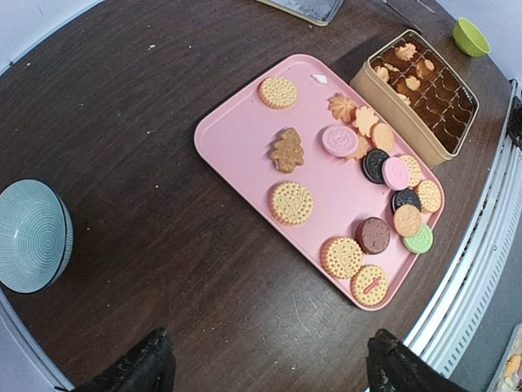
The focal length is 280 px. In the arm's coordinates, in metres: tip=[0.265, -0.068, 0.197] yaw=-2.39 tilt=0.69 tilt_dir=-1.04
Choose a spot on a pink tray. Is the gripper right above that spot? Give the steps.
Pink tray: pixel (234, 138)
Spot straight below the gripper: (238, 298)
Gap right in the picture ≈ -0.010 m
Gap up in the picture ≈ 0.178 m
Picture right, in the arm's axes = (cos(yaw), sin(yaw)) = (cos(-2.39), sin(-2.39)) = (-0.731, -0.683)
Picture up, in the arm's axes = (-sin(yaw), cos(yaw)) = (0.683, -0.731)
Move = gap right * picture right + gap up * picture up = -0.010 * (-0.731, -0.683) + 0.178 * (0.683, -0.731) = (0.129, -0.123) m
New position = tip + move = (0.265, -0.068) + (0.129, -0.123) = (0.394, -0.191) m
Distance to move = sqrt(0.129^2 + (-0.123)^2) = 0.178 m
Lined up (within 0.02 m)? 0.178 >= 0.02, so no
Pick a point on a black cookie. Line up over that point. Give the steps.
Black cookie: pixel (376, 157)
Spot straight below the gripper: (238, 298)
Gap right in the picture ≈ 0.169 m
Gap up in the picture ≈ 0.169 m
Picture right, in the arm's axes = (cos(yaw), sin(yaw)) = (cos(-2.39), sin(-2.39)) = (-0.731, -0.683)
Picture up, in the arm's axes = (-sin(yaw), cos(yaw)) = (0.683, -0.731)
Move = gap right * picture right + gap up * picture up = 0.169 * (-0.731, -0.683) + 0.169 * (0.683, -0.731) = (-0.008, -0.239) m
New position = tip + move = (0.265, -0.068) + (-0.008, -0.239) = (0.257, -0.307) m
Distance to move = sqrt((-0.008)^2 + (-0.239)^2) = 0.239 m
Lined up before the move (within 0.02 m)? 0.239 >= 0.02, so no
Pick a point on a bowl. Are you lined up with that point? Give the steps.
Bowl: pixel (35, 220)
Spot straight below the gripper: (238, 298)
Gap right in the picture ≈ -0.227 m
Gap up in the picture ≈ 0.066 m
Picture right, in the arm's axes = (cos(yaw), sin(yaw)) = (cos(-2.39), sin(-2.39)) = (-0.731, -0.683)
Picture up, in the arm's axes = (-sin(yaw), cos(yaw)) = (0.683, -0.731)
Move = gap right * picture right + gap up * picture up = -0.227 * (-0.731, -0.683) + 0.066 * (0.683, -0.731) = (0.211, 0.107) m
New position = tip + move = (0.265, -0.068) + (0.211, 0.107) = (0.476, 0.039) m
Distance to move = sqrt(0.211^2 + 0.107^2) = 0.237 m
Lined up (within 0.02 m)? 0.237 >= 0.02, so no
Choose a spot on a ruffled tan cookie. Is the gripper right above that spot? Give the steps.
Ruffled tan cookie: pixel (341, 106)
Spot straight below the gripper: (238, 298)
Gap right in the picture ≈ 0.127 m
Gap up in the picture ≈ 0.238 m
Picture right, in the arm's axes = (cos(yaw), sin(yaw)) = (cos(-2.39), sin(-2.39)) = (-0.731, -0.683)
Picture up, in the arm's axes = (-sin(yaw), cos(yaw)) = (0.683, -0.731)
Move = gap right * picture right + gap up * picture up = 0.127 * (-0.731, -0.683) + 0.238 * (0.683, -0.731) = (0.070, -0.261) m
New position = tip + move = (0.265, -0.068) + (0.070, -0.261) = (0.335, -0.329) m
Distance to move = sqrt(0.070^2 + (-0.261)^2) = 0.270 m
Lined up (within 0.02 m)? 0.270 >= 0.02, so no
